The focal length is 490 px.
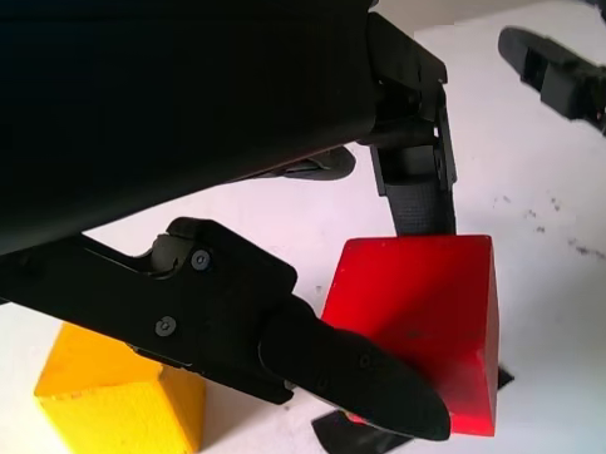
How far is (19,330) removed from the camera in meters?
0.287

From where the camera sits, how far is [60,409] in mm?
181

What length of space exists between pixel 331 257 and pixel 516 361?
123 millimetres

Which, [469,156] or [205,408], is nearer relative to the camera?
[205,408]

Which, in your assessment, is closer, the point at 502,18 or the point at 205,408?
the point at 205,408

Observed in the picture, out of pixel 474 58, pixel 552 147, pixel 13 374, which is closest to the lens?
pixel 13 374

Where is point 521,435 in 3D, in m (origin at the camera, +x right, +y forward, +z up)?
(0.087, 0.188, -0.083)

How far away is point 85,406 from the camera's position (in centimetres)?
18.1

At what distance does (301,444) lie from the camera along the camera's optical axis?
0.197 m

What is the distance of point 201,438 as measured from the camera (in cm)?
20.8

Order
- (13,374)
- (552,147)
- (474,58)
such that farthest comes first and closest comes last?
(474,58) > (552,147) > (13,374)

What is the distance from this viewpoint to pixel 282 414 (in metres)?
0.211

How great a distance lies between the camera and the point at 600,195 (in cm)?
31.3

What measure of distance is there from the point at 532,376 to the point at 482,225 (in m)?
0.118

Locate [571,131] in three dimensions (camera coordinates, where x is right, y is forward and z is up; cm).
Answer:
(21.9, 39.0, 7.8)

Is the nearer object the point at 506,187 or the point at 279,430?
the point at 279,430

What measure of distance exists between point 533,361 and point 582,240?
0.335 ft

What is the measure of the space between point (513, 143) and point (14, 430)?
1.231ft

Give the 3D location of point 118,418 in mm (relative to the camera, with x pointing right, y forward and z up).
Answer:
(-69, 185, -72)

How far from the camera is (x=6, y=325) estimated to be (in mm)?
293

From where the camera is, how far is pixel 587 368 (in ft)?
0.682

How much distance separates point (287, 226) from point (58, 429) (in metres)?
0.186

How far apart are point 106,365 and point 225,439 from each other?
5.9 centimetres
